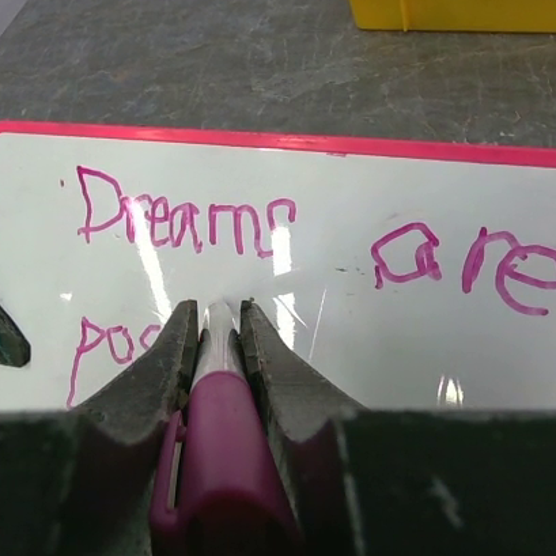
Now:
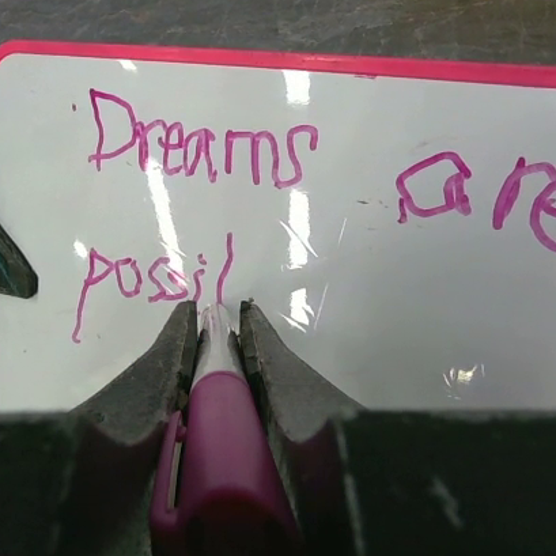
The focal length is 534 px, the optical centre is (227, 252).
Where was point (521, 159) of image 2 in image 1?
[483, 229]
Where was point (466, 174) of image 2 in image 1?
[435, 243]
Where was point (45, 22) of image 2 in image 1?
[25, 83]
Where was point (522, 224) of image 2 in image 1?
[489, 288]
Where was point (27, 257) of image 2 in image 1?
[20, 327]
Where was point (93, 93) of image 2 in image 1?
[80, 169]
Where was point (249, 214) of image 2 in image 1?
[235, 282]
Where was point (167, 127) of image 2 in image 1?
[153, 201]
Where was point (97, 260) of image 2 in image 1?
[88, 328]
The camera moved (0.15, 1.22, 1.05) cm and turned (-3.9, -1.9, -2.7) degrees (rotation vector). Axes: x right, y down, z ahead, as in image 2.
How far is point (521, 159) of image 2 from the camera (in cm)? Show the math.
In image 1: (483, 229)
Lens distortion: small
Without the rotation = (483, 229) rotated by (3.9, 1.9, 2.7) degrees = (508, 205)
Shift in y = 205 - 159 = 46 px
Pixels from centre = 205 - 252 = -47 px
Depth = (focal length * move down - pixels from centre * move ahead) / shift = (534 * 1.22 - (-47) * 1.05) / 46 = (651.48 - (-49.35)) / 46 = 700.83 / 46 = 15.2 cm
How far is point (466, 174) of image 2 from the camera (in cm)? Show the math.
In image 1: (435, 243)
Lens distortion: small
Without the rotation = (435, 243) rotated by (3.9, 1.9, 2.7) degrees = (457, 217)
Shift in y = 217 - 174 = 43 px
Pixels from centre = 217 - 252 = -35 px
Depth = (focal length * move down - pixels from centre * move ahead) / shift = (534 * 1.22 - (-35) * 1.05) / 43 = (651.48 - (-36.75)) / 43 = 688.23 / 43 = 16.0 cm
